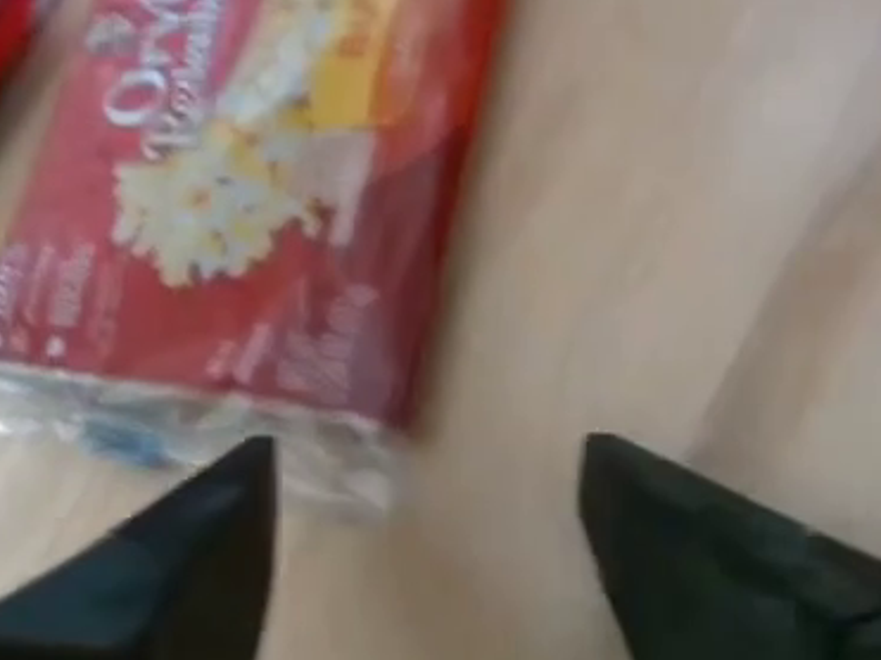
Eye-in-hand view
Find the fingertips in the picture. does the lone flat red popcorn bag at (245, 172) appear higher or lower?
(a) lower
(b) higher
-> (b)
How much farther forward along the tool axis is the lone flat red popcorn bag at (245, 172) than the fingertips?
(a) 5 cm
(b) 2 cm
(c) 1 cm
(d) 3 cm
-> (a)
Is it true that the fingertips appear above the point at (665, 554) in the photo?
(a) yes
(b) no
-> (a)
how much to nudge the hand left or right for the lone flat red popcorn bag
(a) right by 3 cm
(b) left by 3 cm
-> (b)
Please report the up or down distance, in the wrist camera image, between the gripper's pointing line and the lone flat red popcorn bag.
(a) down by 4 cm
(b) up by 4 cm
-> (b)
